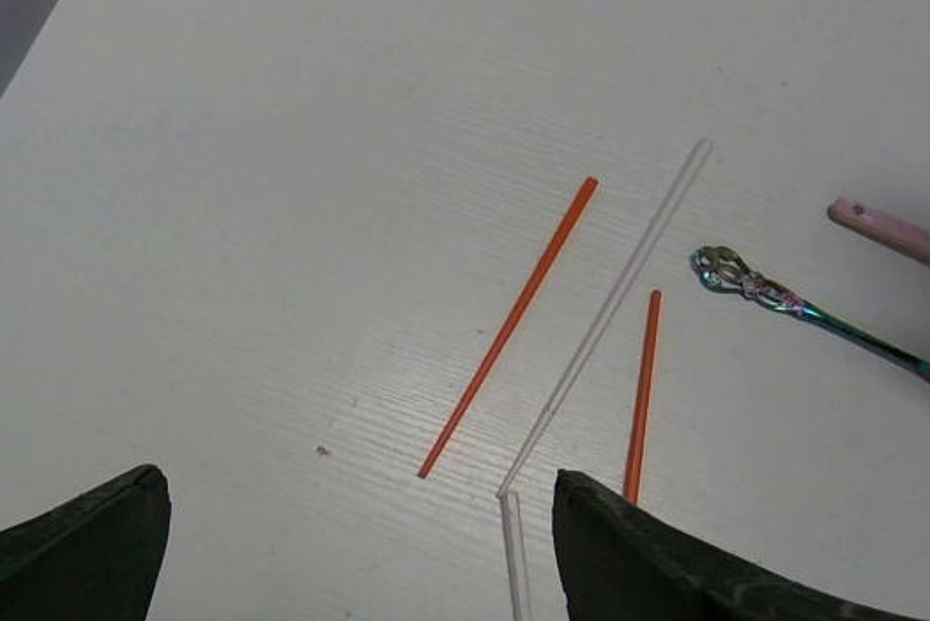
Input: What's the approach distance from the fingertips to the iridescent handle @ (724, 273)?
Output: Approx. 20.7 cm
Input: Relative to my fingertips, how far to the side is the iridescent handle @ (724, 273)?
Output: 18.6 cm to the right
